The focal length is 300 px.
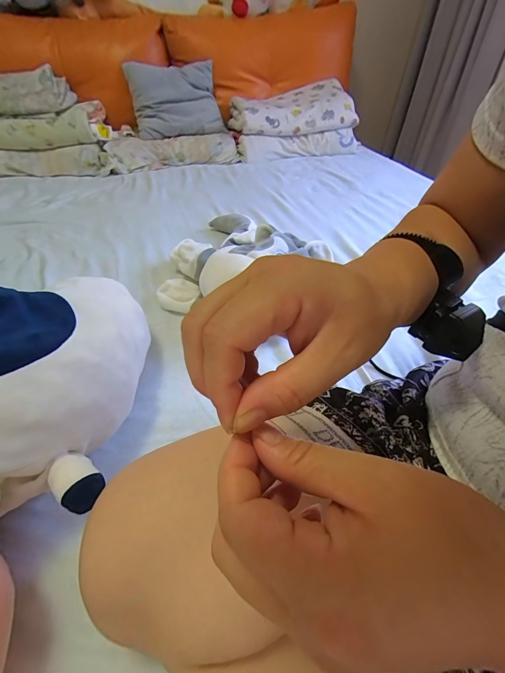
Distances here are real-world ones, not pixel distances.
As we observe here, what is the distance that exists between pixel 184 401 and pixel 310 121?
1516 mm

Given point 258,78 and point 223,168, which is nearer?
point 223,168

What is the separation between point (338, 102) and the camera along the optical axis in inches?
56.95

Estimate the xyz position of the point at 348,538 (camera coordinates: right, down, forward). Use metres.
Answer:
(0.029, 0.061, 0.092)

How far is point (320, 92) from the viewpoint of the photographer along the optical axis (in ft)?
4.89

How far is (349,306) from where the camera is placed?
0.426 feet

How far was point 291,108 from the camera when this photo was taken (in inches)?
55.50

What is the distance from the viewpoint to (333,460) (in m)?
0.12

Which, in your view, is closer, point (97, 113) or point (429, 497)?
point (429, 497)

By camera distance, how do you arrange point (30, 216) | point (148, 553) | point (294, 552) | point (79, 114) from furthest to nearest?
point (79, 114), point (30, 216), point (148, 553), point (294, 552)

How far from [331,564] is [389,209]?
107.0 cm

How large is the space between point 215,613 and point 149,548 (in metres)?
0.05

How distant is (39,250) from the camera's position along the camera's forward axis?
29.92 inches

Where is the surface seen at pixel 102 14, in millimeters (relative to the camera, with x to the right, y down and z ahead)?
(-714, -1537, 1446)

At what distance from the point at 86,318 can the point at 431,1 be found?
109.31 inches

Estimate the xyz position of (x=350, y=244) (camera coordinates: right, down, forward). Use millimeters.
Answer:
(251, -236, 776)

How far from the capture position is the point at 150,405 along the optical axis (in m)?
0.41

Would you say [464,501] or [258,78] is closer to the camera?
[464,501]

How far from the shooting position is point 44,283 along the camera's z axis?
64.6 centimetres

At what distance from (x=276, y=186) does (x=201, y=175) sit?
12.75 inches

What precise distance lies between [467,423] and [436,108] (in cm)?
228.7

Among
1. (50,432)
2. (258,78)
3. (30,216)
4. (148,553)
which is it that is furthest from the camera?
(258,78)

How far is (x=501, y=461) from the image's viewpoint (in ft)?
0.70
